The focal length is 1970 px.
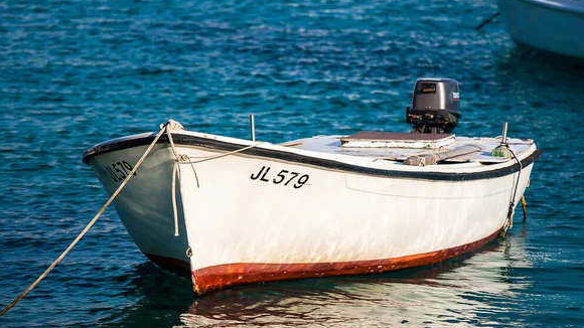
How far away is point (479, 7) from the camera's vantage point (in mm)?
73498

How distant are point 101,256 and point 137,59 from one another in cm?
2901

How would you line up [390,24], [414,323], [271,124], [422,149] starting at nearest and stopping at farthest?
[414,323] < [422,149] < [271,124] < [390,24]

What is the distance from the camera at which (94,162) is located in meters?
20.5

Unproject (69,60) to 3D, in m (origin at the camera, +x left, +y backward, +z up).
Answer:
(5.91, -52.37, 2.75)

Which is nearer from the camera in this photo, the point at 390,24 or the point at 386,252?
the point at 386,252

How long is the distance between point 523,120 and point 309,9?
89.8ft

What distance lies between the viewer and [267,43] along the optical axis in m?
56.0

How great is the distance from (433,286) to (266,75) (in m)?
27.5

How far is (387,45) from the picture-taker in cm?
5644

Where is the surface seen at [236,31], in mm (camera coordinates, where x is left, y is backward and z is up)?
(1694, -59655, 4013)

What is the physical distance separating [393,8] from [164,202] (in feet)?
168

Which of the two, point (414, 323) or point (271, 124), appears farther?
point (271, 124)

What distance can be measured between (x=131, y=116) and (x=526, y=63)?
16.9 m

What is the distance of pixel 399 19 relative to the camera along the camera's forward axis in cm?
6587

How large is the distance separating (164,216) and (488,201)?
5.32m

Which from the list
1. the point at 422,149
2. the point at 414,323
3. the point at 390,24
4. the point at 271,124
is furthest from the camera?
the point at 390,24

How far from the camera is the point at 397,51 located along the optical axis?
54812 millimetres

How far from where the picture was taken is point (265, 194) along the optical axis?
19.9 meters

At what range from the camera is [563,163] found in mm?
34656

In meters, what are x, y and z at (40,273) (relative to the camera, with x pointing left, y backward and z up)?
(2.92, -22.86, -1.27)

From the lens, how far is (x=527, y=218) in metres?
28.1
